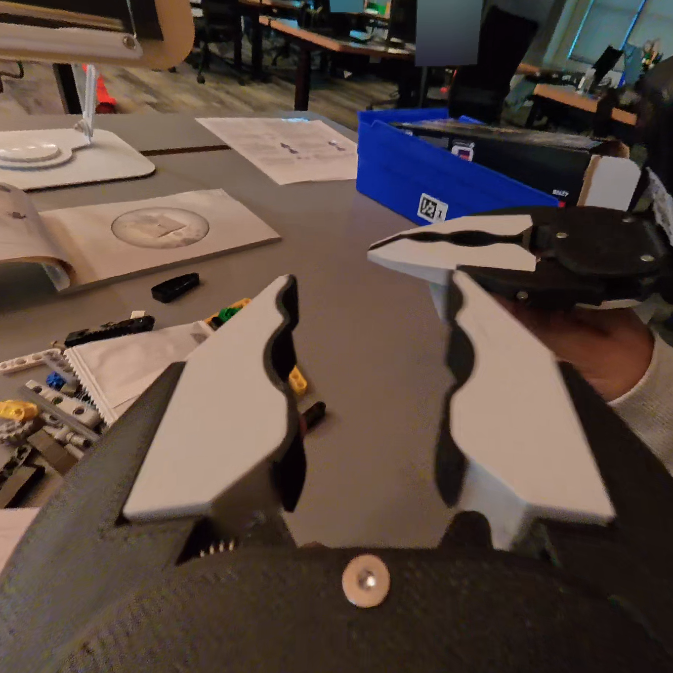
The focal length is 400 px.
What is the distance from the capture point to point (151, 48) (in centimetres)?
40.7

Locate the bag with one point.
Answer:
[130, 354]

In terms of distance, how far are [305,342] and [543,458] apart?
0.256m

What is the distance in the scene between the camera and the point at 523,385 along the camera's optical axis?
0.082 metres

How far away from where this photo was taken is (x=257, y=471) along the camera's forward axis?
0.232ft

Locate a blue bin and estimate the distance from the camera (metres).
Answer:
[412, 174], 0.468 metres

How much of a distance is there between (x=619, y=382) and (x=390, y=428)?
144 mm

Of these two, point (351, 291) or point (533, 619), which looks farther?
point (351, 291)

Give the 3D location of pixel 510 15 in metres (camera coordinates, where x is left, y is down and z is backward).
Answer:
(-0.919, -1.702, -1.904)

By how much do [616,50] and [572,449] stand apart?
4861mm

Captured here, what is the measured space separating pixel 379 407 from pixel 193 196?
336 mm

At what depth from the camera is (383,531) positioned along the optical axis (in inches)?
8.61

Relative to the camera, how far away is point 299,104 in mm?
2429

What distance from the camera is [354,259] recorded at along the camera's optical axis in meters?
0.419

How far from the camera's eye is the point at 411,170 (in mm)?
466

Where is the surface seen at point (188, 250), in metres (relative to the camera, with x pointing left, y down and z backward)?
(0.135, -0.082, -0.379)

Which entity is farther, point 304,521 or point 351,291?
point 351,291

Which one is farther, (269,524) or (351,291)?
(351,291)

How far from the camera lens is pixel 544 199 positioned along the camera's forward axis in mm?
363
